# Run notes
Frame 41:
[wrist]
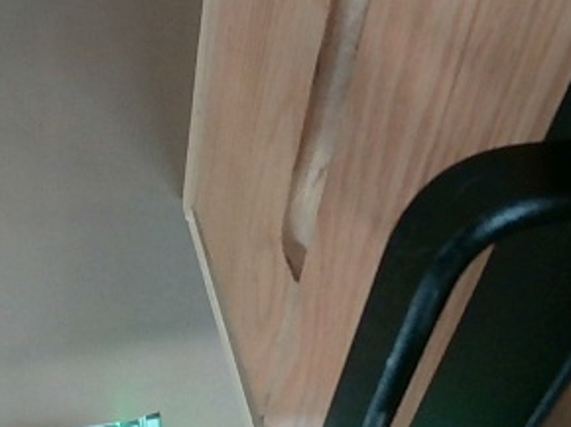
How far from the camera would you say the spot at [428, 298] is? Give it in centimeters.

13.2 cm

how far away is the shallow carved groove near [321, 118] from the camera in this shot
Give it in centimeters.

26.1 cm

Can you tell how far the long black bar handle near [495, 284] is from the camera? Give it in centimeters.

16.2 cm

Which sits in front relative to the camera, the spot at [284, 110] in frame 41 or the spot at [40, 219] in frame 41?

the spot at [284, 110] in frame 41

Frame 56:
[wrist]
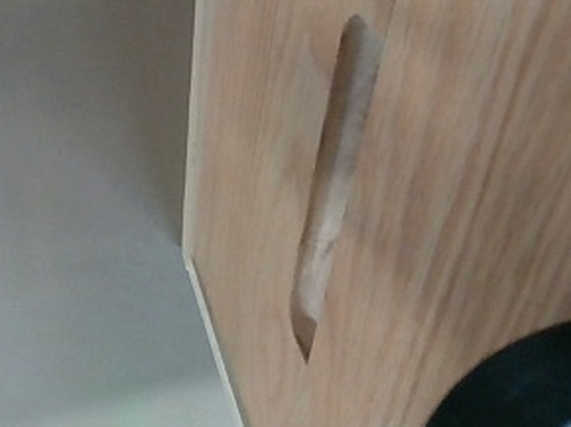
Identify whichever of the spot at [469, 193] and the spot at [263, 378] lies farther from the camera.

the spot at [263, 378]

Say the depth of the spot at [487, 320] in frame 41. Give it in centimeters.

16.6 cm

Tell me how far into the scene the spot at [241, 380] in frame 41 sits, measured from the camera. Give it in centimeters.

36.0 cm

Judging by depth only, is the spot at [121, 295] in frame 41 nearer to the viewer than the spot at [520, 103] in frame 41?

nope

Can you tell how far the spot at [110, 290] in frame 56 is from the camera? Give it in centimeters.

44.6 cm

